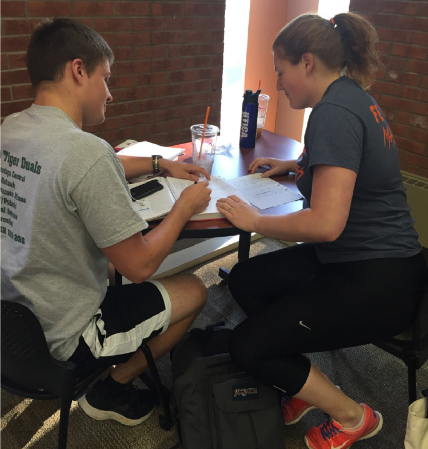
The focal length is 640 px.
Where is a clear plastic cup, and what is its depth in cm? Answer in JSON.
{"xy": [206, 146], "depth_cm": 243.1}
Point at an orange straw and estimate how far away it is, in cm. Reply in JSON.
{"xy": [204, 131], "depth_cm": 234.3}
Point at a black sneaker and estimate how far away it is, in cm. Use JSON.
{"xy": [118, 405], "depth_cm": 227.9}
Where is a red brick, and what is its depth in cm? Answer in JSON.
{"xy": [20, 26], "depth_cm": 281.9}
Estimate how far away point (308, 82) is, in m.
2.10
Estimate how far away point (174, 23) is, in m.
3.35
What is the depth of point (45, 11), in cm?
287.2
